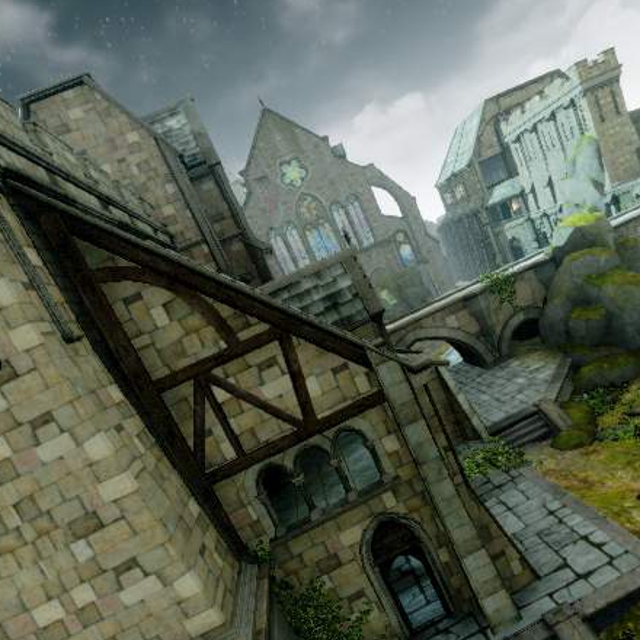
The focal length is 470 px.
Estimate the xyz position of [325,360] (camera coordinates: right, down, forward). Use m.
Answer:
(0.15, 0.97, 10.76)

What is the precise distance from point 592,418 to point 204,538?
709 inches

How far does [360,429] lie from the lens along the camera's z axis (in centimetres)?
1090

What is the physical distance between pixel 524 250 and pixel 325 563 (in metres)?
53.3

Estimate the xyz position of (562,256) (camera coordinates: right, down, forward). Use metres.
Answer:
(15.26, -3.89, 28.50)

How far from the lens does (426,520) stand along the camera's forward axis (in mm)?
11148

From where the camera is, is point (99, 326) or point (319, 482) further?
point (319, 482)

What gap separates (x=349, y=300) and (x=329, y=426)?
11.3 m

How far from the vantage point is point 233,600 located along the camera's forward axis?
904 cm

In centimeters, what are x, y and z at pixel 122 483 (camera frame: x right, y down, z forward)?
(-339, 288, 818)

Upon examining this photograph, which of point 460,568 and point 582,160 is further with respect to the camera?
point 582,160

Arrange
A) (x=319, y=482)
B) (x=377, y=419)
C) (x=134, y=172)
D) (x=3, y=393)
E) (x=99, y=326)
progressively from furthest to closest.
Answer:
(x=134, y=172)
(x=319, y=482)
(x=377, y=419)
(x=99, y=326)
(x=3, y=393)

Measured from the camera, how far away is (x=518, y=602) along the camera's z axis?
35.7 ft

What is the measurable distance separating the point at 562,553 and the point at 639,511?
3441 millimetres

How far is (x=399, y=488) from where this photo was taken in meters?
11.1

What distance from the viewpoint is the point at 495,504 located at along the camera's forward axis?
15235mm

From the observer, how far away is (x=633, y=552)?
1079 cm

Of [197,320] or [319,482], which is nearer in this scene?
[197,320]

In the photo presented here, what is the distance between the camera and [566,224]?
28.0m

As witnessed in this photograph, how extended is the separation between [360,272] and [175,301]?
12489 millimetres

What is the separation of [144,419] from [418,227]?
5659 cm

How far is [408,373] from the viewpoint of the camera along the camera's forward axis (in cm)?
1082

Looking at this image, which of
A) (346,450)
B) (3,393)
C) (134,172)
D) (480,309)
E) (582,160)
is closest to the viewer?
(3,393)
